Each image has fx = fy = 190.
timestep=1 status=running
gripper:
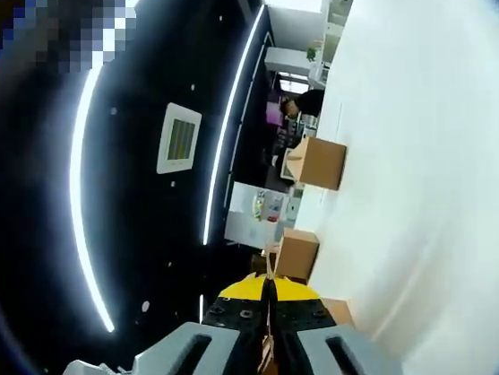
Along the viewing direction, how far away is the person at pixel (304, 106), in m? About 2.20 metres.
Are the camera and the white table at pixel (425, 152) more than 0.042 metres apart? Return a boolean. True
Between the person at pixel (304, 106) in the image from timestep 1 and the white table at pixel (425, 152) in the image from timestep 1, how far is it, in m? About 2.40 metres.
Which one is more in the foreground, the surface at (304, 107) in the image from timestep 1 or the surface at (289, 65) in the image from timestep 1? The surface at (304, 107) in the image from timestep 1.
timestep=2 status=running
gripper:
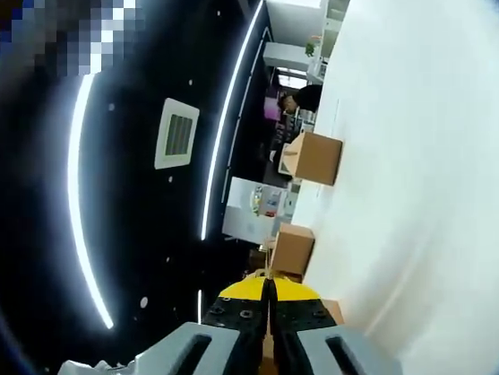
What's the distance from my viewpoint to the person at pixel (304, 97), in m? About 2.15 metres.
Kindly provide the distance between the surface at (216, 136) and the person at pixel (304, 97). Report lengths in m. About 2.23 metres.
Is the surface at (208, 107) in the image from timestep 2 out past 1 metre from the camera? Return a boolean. True
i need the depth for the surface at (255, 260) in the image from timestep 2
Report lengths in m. About 5.47 metres.
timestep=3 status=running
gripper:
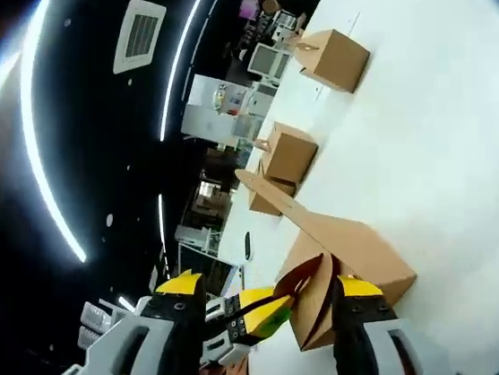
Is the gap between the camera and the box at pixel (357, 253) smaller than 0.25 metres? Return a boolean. True
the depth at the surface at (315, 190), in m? About 0.33 metres.
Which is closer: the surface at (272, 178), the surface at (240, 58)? The surface at (272, 178).
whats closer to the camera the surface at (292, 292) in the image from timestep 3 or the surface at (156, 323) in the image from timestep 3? The surface at (156, 323) in the image from timestep 3.
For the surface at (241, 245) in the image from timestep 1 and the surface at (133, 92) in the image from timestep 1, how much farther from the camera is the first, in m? About 4.23 metres.
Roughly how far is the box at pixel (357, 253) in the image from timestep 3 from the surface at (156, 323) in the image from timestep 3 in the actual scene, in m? About 0.13 metres.
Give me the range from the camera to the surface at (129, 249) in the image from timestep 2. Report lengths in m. About 2.08 metres.
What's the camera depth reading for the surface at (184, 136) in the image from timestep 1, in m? About 2.61 metres.
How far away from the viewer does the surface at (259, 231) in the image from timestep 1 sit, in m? About 5.49 metres.
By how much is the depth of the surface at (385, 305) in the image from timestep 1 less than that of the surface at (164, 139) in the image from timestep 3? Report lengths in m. 4.08 metres.
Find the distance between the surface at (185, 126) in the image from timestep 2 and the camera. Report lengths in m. About 2.62 metres.
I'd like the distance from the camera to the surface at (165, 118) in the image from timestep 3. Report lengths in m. About 3.75 metres.
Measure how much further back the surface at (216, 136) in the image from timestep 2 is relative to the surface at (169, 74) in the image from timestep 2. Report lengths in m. About 1.91 metres.
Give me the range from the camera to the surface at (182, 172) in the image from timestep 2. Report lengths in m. About 3.04 metres.
